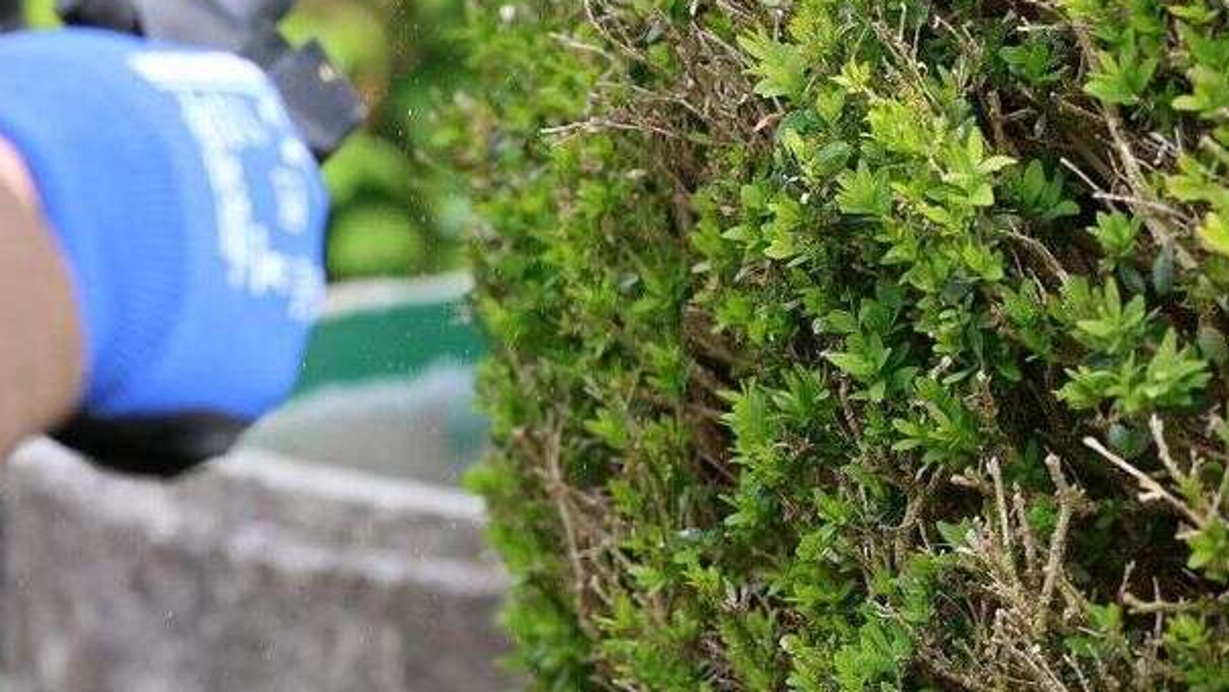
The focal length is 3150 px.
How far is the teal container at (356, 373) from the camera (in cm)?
346.7
